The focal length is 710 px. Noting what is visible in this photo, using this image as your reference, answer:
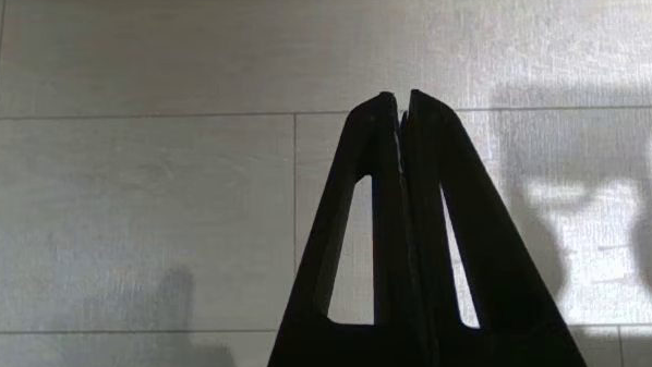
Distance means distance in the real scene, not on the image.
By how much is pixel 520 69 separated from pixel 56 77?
1.447ft

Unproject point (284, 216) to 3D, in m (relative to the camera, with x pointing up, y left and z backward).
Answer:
(-0.028, 0.037, -0.648)

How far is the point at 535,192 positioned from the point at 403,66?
0.17 m

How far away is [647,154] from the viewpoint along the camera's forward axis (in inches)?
25.24

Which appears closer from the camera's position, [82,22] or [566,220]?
[566,220]

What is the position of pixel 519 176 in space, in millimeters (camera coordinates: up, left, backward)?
(7, -177, -643)

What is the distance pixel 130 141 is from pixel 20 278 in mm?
157

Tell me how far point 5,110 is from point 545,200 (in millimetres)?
511

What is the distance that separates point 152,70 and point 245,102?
9.7 centimetres

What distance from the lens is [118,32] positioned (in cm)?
68.2

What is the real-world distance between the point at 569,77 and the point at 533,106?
44 millimetres

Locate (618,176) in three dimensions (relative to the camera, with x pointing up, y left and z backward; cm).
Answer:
(0.7, -26.7, -63.9)

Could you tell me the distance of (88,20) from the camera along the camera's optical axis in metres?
0.69

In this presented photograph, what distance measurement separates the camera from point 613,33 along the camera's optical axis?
2.161ft

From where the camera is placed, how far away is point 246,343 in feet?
2.08

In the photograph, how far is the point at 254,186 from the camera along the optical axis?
65.3cm

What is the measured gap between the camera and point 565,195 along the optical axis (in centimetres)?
64.0

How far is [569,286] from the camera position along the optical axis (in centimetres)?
62.6

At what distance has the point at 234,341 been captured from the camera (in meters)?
0.63
